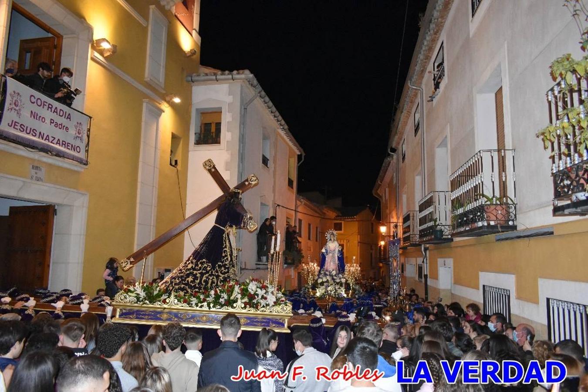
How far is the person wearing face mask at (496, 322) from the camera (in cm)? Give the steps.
Opposite edges: (497, 312), (497, 333)
Physical span ≈ 29.0 cm
Apparent span = 333 − 312 = 21 px
Focal length ≈ 450 px
Distance from the camera = focal length × physical span ÷ apparent span = 450 × 29.0 ÷ 21 = 621.4 cm
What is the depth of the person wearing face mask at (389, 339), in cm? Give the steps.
Opposite edges: (392, 323), (388, 355)
Physical span ≈ 38.3 cm
Apparent span = √((392 − 388)² + (355 − 323)²) = 32 px
Distance from the camera = focal length × physical span ÷ apparent span = 450 × 38.3 ÷ 32 = 538.6 cm
